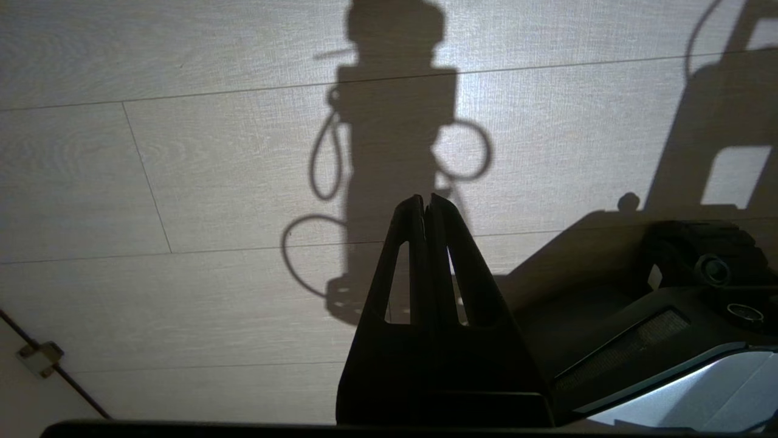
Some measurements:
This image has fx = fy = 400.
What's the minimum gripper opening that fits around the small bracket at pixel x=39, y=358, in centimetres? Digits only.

5.6

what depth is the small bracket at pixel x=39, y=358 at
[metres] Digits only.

0.576

